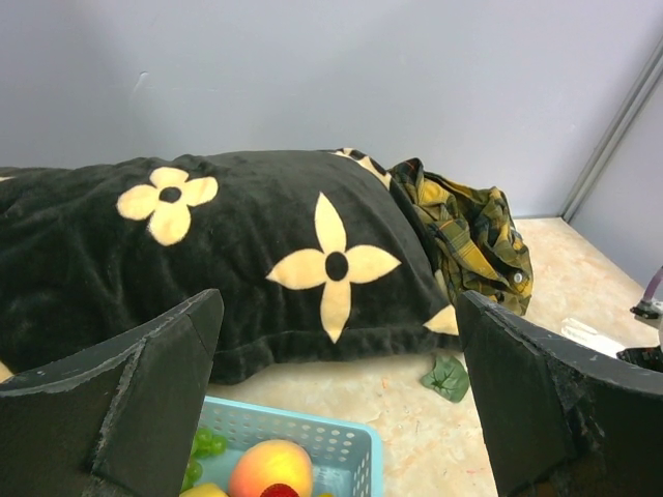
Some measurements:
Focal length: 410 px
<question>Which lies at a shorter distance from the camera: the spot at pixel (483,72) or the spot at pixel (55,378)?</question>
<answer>The spot at pixel (55,378)</answer>
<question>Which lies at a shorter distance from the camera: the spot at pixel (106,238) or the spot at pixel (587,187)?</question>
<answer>The spot at pixel (106,238)</answer>
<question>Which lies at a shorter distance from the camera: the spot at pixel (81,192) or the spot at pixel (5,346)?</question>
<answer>The spot at pixel (5,346)</answer>
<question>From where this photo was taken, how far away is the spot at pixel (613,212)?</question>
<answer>About 90.0 cm</answer>
